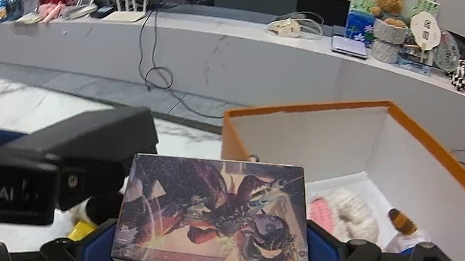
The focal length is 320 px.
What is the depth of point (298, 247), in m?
0.118
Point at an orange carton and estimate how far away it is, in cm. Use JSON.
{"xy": [460, 175], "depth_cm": 23.8}
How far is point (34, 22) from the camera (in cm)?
147.4
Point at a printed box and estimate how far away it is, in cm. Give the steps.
Position in the image: (217, 219)
Endpoints: (120, 214), (306, 226)
Apparent size = √((306 − 120)² + (226 − 214)²) = 186 px
True size ≈ 7.7 cm
Depth = focal length × true size / apparent size = 320 × 7.7 / 186 = 13.2 cm
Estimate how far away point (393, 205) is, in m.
0.343
